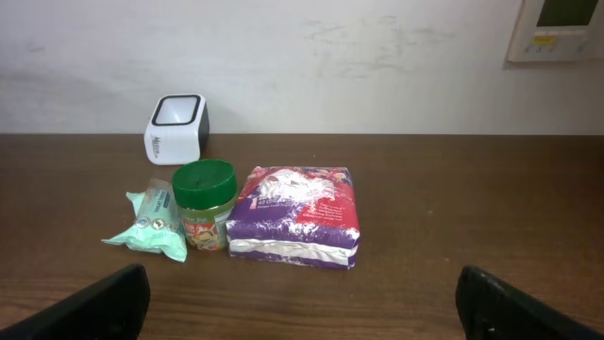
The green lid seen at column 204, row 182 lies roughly 9.3 in from the fingertips.
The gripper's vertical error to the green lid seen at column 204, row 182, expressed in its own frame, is 2.8 in down.
